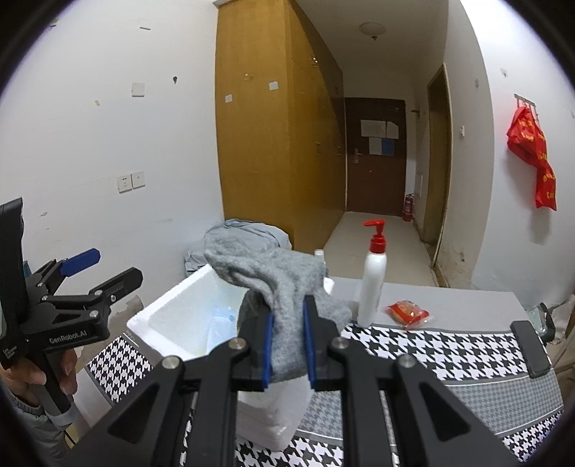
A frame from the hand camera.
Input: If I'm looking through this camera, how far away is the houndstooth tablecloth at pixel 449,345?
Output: 11.7 inches
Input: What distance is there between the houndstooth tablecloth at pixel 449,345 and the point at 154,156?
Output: 57.6 inches
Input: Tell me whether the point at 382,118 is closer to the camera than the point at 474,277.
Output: no
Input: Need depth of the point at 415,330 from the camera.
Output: 13.8 inches
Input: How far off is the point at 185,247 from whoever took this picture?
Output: 54.0 inches
